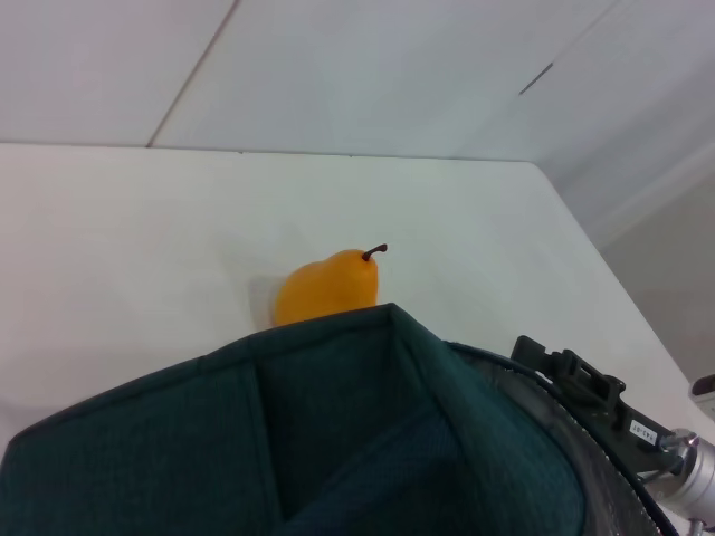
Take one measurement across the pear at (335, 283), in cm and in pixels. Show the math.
Actual span ≈ 7.1 cm
Edges: (275, 296), (376, 275)
Apparent span = √((376 − 275)² + (296 − 275)²) = 103 px
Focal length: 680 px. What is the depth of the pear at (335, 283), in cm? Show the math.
Depth = focal length × actual span ÷ apparent span = 680 × 7.1 ÷ 103 = 46.9 cm
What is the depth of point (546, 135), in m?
0.83
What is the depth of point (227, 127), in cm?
50.5
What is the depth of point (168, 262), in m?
0.44
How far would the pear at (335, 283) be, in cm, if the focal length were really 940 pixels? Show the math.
Depth = focal length × actual span ÷ apparent span = 940 × 7.1 ÷ 103 = 64.8 cm
